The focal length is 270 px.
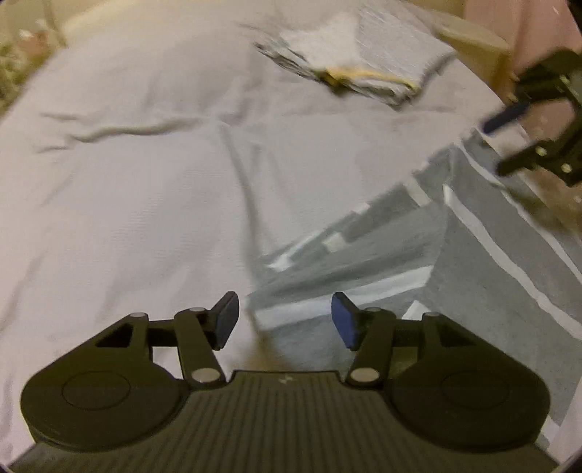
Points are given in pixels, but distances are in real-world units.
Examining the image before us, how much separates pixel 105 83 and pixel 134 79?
0.271 ft

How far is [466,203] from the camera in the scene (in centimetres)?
18.6

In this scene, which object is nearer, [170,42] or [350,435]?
[350,435]

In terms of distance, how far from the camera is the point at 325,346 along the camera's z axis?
166mm

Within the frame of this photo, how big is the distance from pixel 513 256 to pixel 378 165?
0.520ft

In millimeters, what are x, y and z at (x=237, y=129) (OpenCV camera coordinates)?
(-66, -136, 317)

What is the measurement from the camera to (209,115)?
33.0 cm

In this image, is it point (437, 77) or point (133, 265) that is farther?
point (437, 77)

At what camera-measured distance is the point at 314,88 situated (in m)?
0.339

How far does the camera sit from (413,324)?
0.086 meters

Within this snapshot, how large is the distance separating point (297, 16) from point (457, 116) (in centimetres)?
45.0

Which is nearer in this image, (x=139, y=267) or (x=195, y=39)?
(x=139, y=267)

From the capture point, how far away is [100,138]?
1.085 feet

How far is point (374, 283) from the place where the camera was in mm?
178

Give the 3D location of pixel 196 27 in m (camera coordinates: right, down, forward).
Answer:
(-0.202, -0.458, 0.432)

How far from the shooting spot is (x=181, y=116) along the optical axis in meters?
0.328

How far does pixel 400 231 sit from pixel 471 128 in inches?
9.22
